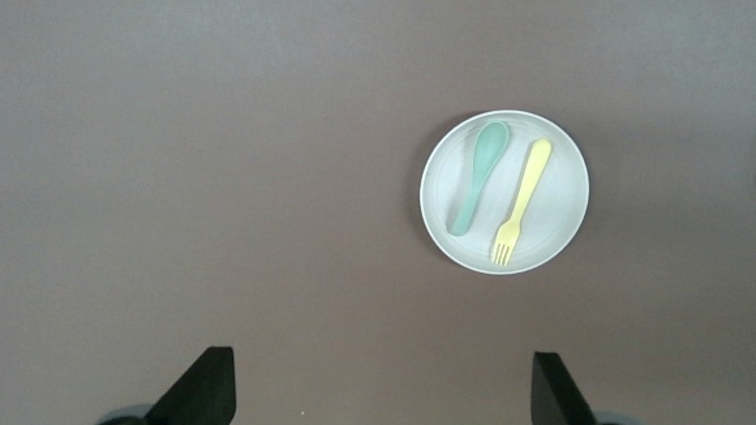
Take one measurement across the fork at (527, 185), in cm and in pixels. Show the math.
True size ≈ 16.2 cm
Edge pixels: (496, 264), (545, 140)
Apparent size = √((545 − 496)² + (264 − 140)²) = 133 px
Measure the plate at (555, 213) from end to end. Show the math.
True size ≈ 20.1 cm
Edge pixels: (420, 192), (588, 192)
Apparent size = 588 − 420 = 168 px
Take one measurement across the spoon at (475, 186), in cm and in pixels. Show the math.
True size ≈ 14.3 cm
Edge pixels: (460, 234), (498, 122)
Apparent size = √((498 − 460)² + (234 − 122)²) = 118 px
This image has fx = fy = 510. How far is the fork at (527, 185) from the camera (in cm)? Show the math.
Distance = focal length × true size ÷ apparent size = 510 × 16.2 ÷ 133 = 62.1 cm
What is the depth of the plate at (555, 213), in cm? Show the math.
Distance = focal length × true size ÷ apparent size = 510 × 20.1 ÷ 168 = 61.0 cm
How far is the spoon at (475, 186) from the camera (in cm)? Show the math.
Distance = focal length × true size ÷ apparent size = 510 × 14.3 ÷ 118 = 61.8 cm
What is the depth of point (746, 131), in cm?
60.6
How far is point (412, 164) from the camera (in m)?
0.61
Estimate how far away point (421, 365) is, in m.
0.67
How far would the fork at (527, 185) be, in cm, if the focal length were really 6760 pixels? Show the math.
Distance = focal length × true size ÷ apparent size = 6760 × 16.2 ÷ 133 = 823.4 cm
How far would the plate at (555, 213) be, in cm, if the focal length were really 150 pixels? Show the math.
Distance = focal length × true size ÷ apparent size = 150 × 20.1 ÷ 168 = 17.9 cm
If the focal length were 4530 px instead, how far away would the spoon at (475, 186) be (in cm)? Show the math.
Distance = focal length × true size ÷ apparent size = 4530 × 14.3 ÷ 118 = 549.0 cm
